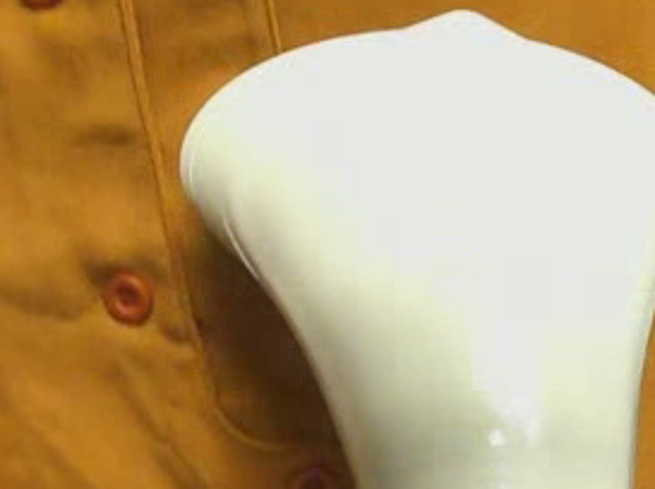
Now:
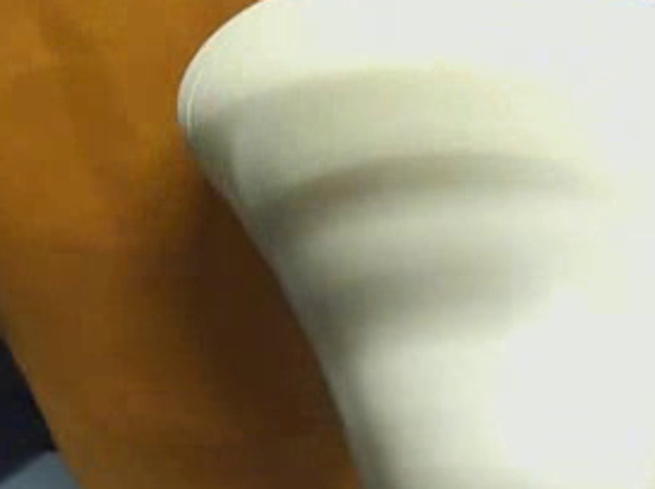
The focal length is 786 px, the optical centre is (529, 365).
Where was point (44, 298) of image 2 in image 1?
out of view
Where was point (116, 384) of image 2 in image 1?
out of view
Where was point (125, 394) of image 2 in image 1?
out of view
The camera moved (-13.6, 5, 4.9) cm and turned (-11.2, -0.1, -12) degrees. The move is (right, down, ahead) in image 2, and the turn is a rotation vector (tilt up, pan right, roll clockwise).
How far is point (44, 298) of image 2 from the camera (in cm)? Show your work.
Match in image 1: out of view, so can't triangulate
Estimated depth ~ 19.0 cm
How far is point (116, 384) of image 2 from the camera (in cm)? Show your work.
Match in image 1: out of view, so can't triangulate
Estimated depth ~ 21.7 cm
